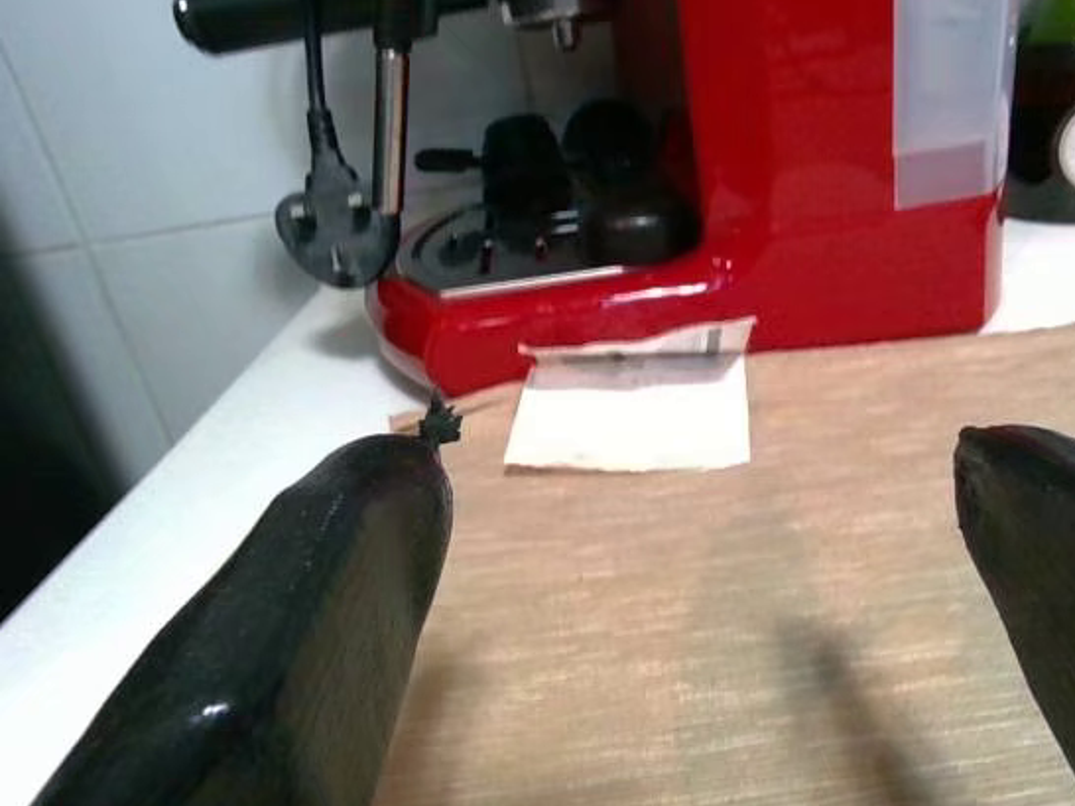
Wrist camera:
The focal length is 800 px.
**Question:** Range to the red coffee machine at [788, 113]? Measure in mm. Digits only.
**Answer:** 269

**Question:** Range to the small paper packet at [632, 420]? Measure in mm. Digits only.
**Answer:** 263

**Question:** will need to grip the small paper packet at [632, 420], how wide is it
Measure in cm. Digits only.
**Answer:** 7.9

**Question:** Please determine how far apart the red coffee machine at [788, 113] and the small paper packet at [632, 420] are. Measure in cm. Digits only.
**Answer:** 11.7

